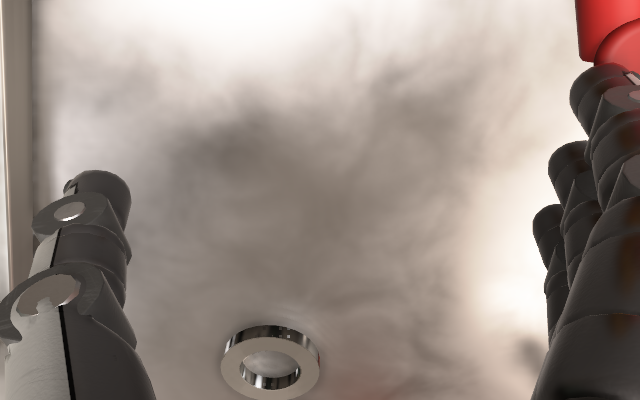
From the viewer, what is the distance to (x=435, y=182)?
0.228 m

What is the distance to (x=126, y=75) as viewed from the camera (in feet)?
0.654

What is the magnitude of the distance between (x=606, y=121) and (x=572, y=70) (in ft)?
0.414

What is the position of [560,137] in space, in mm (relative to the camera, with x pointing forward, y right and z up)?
(215, 121, 31)

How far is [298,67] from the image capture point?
0.197 m

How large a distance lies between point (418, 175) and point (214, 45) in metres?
0.120

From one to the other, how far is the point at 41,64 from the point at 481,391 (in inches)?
13.66

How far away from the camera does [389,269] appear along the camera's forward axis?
26.0 cm

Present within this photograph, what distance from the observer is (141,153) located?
0.722 ft

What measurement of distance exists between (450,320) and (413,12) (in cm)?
19.3

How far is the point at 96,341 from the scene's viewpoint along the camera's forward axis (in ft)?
0.259

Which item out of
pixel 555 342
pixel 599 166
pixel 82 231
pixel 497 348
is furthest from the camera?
pixel 497 348

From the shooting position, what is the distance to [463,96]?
20.4 centimetres

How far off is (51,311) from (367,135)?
0.529 ft

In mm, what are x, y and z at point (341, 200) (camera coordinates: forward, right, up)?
(234, 12, 0)

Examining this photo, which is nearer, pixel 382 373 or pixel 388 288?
pixel 388 288

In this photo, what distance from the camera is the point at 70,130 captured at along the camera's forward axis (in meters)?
0.214

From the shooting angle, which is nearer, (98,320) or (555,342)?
(555,342)

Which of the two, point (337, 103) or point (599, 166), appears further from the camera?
point (337, 103)

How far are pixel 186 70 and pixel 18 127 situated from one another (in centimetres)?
8.4

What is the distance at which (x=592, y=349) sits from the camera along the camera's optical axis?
46mm

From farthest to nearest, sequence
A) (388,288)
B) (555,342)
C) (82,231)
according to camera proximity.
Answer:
(388,288) → (82,231) → (555,342)

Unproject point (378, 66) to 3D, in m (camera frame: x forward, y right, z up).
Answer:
(0.197, 0.027, 0.062)
